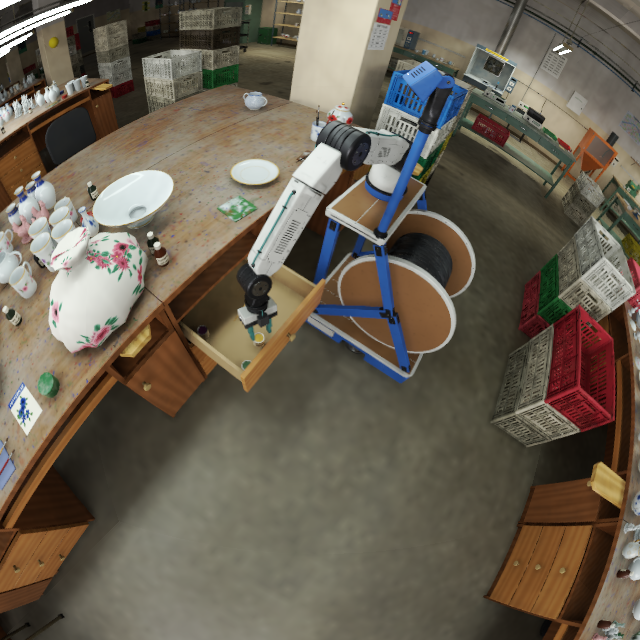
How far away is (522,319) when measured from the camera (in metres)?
2.021

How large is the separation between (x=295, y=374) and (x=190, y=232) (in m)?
0.925

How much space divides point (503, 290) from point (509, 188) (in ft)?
7.096

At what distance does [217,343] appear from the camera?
1111 millimetres

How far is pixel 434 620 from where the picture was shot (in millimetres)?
946

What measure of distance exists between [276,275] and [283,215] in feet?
1.992

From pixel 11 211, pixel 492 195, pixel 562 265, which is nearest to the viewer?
pixel 11 211

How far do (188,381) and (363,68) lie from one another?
2003 mm

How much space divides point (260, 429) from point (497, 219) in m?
3.066

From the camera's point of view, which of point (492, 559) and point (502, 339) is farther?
point (502, 339)

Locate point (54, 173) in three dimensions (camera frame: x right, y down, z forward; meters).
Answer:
(-1.449, -0.799, 1.021)

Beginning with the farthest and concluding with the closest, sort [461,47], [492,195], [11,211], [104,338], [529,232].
[461,47], [492,195], [529,232], [11,211], [104,338]

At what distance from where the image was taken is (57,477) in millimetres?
980

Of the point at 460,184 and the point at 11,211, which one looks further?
the point at 460,184

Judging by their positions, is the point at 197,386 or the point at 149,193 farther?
the point at 197,386

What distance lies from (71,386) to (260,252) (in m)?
0.656

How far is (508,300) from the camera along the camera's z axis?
2.131 meters

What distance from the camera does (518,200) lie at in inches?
122.94

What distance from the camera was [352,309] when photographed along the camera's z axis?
137.6 centimetres

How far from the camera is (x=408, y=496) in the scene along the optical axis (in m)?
1.322

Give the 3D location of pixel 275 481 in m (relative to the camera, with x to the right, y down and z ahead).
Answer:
(-0.214, 0.777, 1.279)

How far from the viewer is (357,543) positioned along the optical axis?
1172mm

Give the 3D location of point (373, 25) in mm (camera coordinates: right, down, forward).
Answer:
(301, -1659, 1071)
